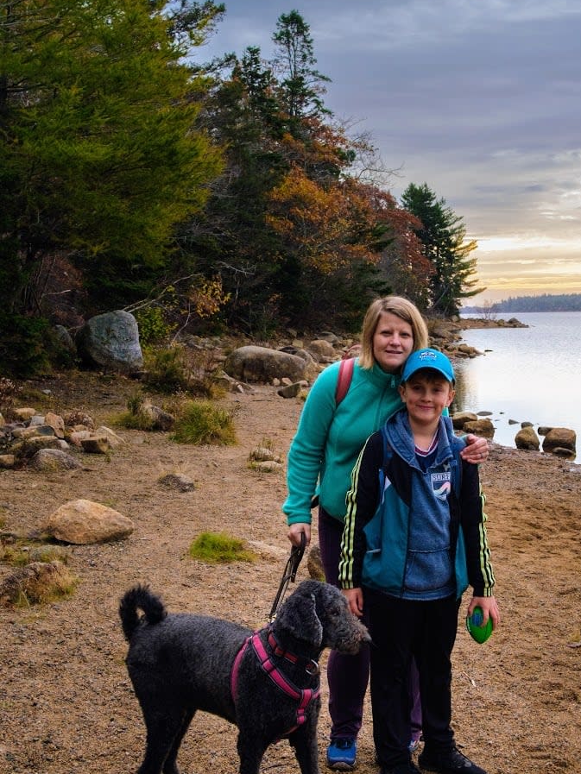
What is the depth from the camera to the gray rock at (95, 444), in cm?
946.1
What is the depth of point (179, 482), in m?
8.34
